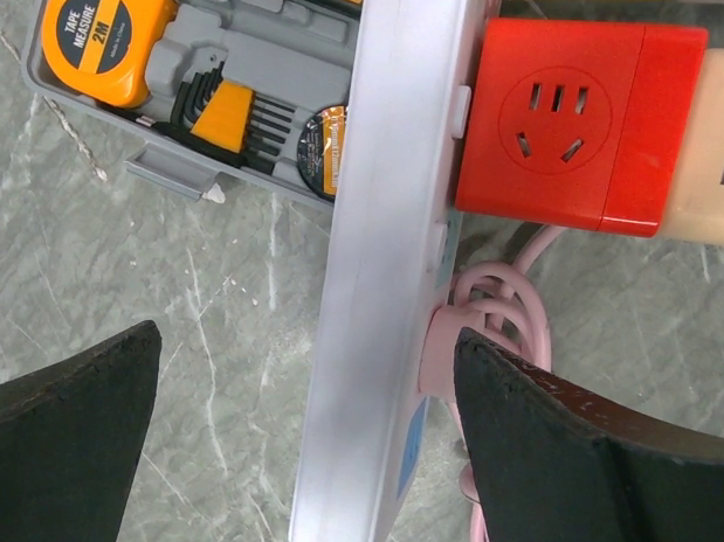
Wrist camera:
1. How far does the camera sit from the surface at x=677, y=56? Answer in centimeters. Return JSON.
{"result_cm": 14.5}
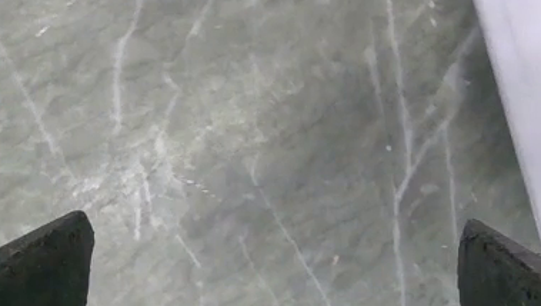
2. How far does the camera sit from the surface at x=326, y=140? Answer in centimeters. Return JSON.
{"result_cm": 31.2}
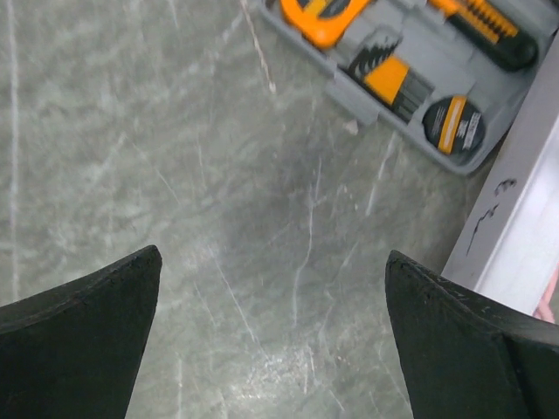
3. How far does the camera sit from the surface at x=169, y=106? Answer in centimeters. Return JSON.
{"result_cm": 29.2}
